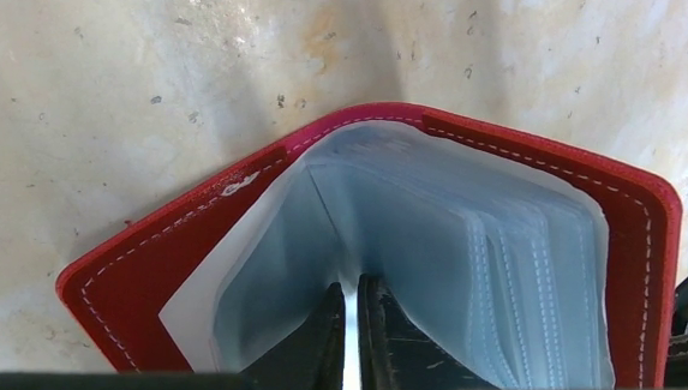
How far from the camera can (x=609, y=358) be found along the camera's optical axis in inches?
4.55

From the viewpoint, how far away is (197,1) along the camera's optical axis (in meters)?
0.11

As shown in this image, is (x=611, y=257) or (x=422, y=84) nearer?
(x=611, y=257)

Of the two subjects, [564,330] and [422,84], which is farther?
[422,84]

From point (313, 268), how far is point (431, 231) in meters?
0.04

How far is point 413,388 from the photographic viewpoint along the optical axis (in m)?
0.08

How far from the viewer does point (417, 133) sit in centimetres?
13.3

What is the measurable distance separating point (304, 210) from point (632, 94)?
150mm

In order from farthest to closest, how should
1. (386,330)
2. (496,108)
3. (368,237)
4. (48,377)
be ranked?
(496,108)
(368,237)
(386,330)
(48,377)

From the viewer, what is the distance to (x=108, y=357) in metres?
0.12

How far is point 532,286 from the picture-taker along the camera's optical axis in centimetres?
10.5

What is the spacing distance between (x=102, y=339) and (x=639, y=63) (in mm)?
204

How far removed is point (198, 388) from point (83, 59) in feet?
0.28

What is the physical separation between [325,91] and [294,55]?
0.01 metres

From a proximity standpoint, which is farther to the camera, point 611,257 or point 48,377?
point 611,257

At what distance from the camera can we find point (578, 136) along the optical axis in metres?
0.19

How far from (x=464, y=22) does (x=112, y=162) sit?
0.10 m

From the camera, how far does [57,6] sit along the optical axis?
0.314ft

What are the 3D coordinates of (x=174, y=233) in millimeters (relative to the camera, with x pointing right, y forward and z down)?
(-38, 117, 9)

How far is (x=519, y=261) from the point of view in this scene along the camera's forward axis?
0.10 metres

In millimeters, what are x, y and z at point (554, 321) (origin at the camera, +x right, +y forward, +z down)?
(45, 108, 27)

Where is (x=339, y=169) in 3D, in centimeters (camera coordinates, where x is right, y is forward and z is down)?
(-0.1, 12.6, -0.6)

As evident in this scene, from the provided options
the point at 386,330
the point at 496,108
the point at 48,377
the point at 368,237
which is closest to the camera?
the point at 48,377
